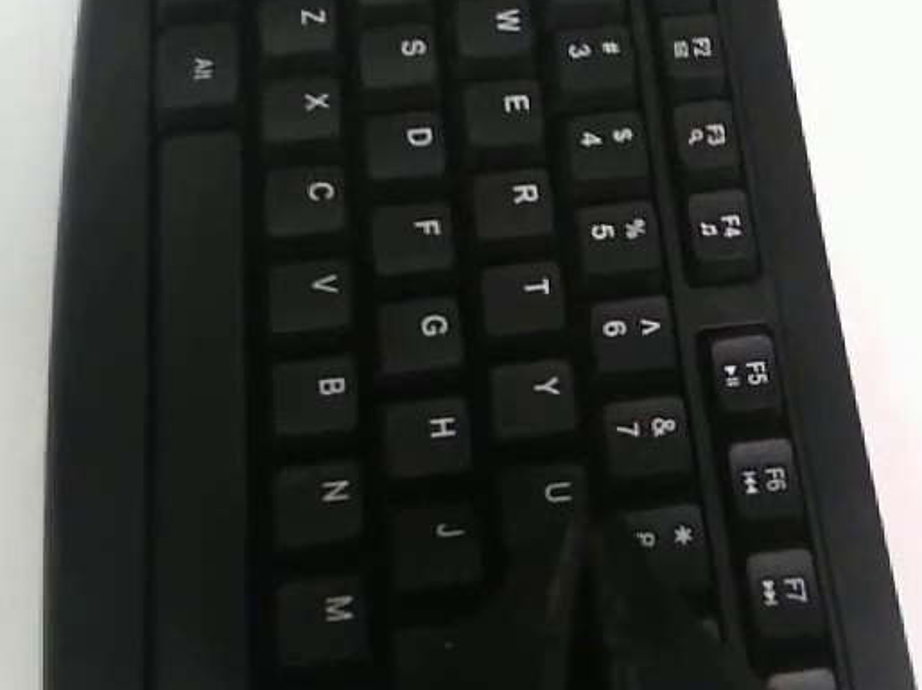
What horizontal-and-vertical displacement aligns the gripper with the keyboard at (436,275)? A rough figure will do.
Approximately 3 centimeters left and 4 centimeters up.

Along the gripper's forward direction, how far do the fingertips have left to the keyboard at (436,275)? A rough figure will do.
Looks like 6 centimeters.

